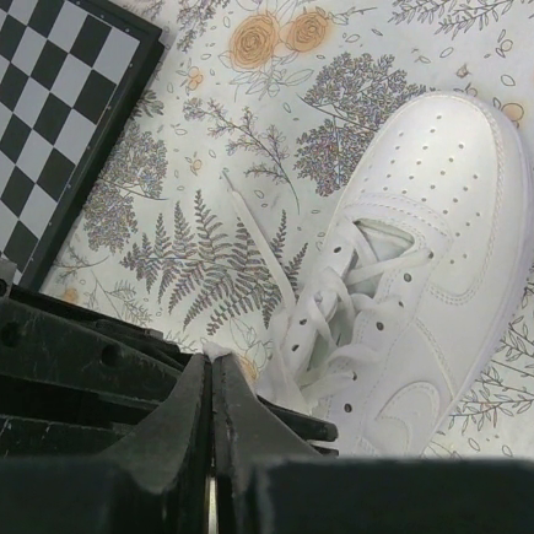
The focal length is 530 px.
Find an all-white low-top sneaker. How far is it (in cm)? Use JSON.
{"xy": [389, 330], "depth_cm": 23.0}
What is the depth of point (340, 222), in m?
0.254
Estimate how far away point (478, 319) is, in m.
0.242
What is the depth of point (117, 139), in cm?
43.1
